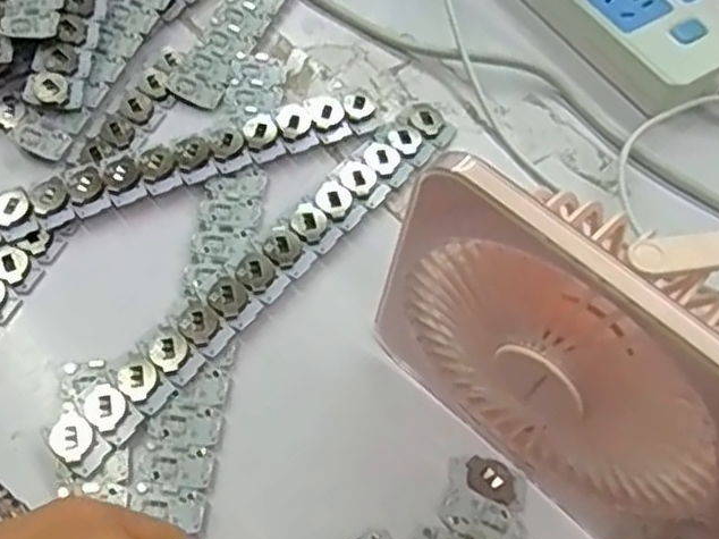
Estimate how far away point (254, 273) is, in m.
0.357
